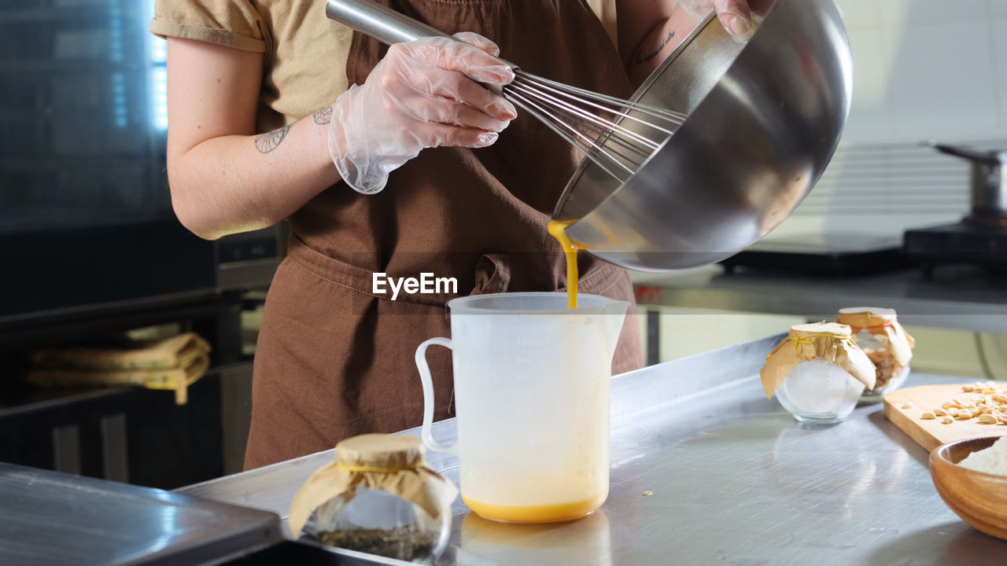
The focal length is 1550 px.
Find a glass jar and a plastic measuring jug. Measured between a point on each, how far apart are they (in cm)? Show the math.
Glass jar: at (378, 501), depth: about 99.6 cm
Plastic measuring jug: at (529, 402), depth: about 108.4 cm
Offset in the image plane: about 11.4 cm
Depth offset = 108.4 - 99.6 = 8.8 cm
Total distance = sqrt(offset in the image plane^2 + depth offset^2) = sqrt(11.4^2 + 8.8^2) = 14.4 cm
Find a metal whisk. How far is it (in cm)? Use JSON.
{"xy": [595, 121], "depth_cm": 128.5}
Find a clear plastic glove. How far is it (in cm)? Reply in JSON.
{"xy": [419, 107], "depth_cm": 131.2}
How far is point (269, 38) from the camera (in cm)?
148.0
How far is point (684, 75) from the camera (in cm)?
136.6
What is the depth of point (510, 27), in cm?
150.2
